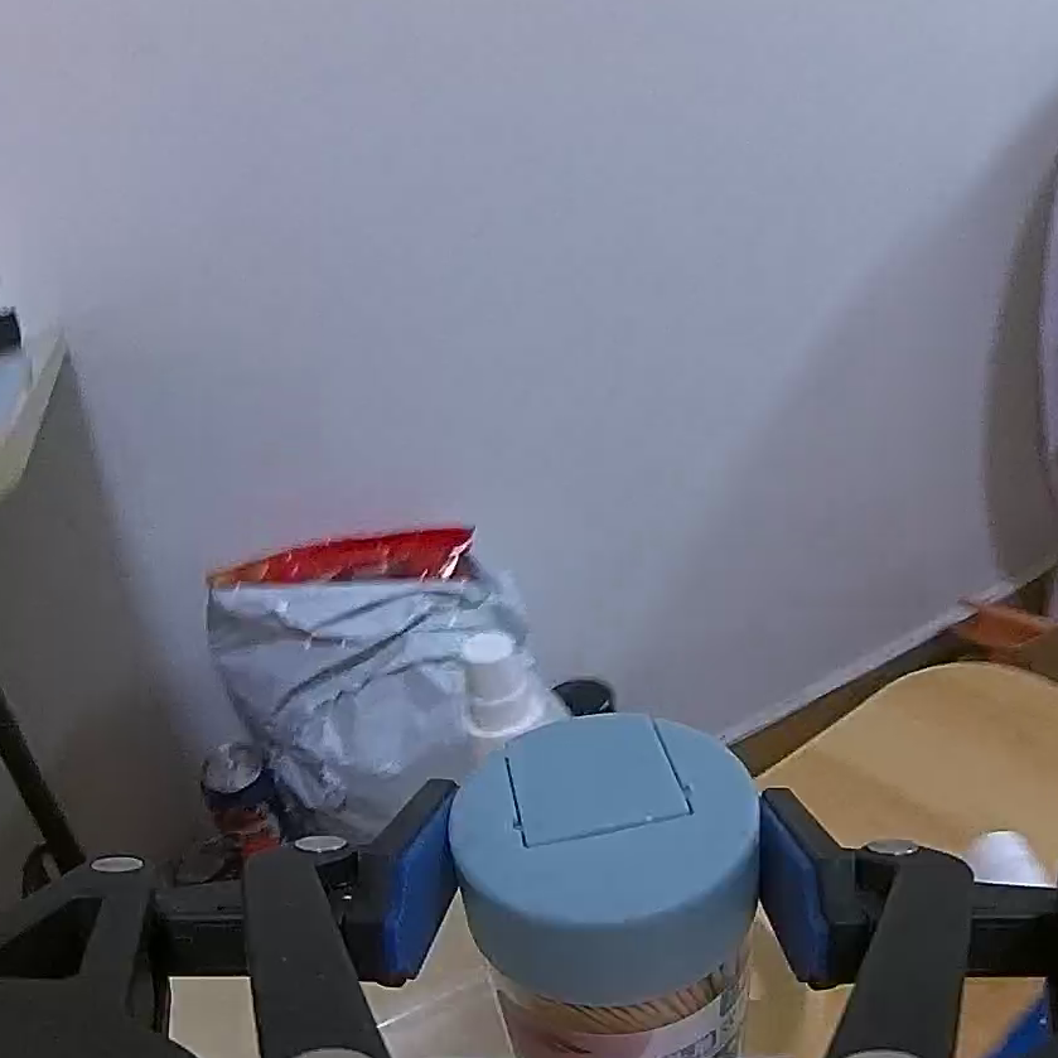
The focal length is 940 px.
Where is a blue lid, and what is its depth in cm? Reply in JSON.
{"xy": [608, 836], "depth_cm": 12.0}
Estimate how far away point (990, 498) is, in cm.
120.8
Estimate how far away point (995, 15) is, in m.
0.944
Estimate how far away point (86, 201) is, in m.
0.578
